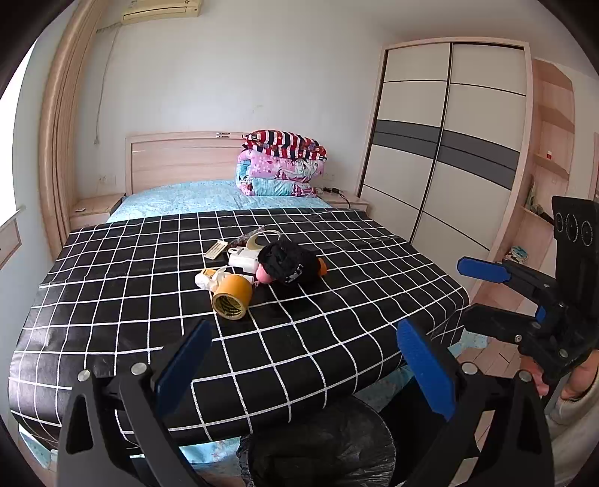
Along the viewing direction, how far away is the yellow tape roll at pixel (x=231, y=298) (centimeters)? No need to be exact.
That's 30 cm.
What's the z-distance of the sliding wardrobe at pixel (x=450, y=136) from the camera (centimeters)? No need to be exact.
Maybe 146 cm.
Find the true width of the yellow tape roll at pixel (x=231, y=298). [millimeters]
About 44 mm across.
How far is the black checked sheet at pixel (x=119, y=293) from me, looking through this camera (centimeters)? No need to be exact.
Maybe 27 cm.
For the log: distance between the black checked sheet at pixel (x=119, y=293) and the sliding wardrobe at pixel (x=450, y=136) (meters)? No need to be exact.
They're about 2.21 m apart.
